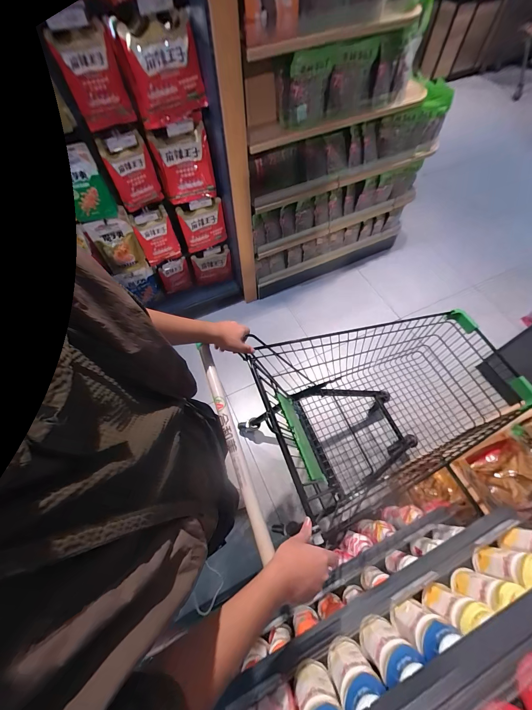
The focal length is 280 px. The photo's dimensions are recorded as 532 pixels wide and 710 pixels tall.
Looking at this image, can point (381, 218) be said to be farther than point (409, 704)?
Yes

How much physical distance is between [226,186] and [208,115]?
0.282 meters

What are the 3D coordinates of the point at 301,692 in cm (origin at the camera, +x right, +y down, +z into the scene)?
(5.8, 55.6, 46.7)

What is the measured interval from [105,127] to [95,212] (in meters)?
0.325

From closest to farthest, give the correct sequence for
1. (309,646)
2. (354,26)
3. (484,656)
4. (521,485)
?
(484,656)
(309,646)
(521,485)
(354,26)

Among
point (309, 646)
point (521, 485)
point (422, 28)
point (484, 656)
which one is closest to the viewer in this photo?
point (484, 656)

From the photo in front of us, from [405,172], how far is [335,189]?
1.660ft

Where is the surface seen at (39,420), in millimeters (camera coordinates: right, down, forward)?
(-155, 45, 194)

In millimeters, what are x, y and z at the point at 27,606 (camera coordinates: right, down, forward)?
(-138, 145, 164)

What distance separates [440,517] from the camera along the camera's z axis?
0.859 meters

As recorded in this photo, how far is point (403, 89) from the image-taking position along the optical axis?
1.336 m

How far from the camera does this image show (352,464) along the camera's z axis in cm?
104.5

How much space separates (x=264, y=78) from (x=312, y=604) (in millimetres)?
1854

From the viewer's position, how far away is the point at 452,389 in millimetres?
1079

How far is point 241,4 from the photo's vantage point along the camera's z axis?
0.891 m

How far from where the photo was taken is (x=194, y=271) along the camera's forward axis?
1790 millimetres

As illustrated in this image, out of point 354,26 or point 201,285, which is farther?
point 201,285

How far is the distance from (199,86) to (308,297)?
4.122 feet

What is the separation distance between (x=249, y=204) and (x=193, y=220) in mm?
314

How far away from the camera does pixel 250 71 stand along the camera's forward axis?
43.45 inches

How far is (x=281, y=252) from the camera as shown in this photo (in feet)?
5.751

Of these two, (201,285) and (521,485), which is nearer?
(521,485)

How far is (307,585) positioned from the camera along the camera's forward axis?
0.444 meters
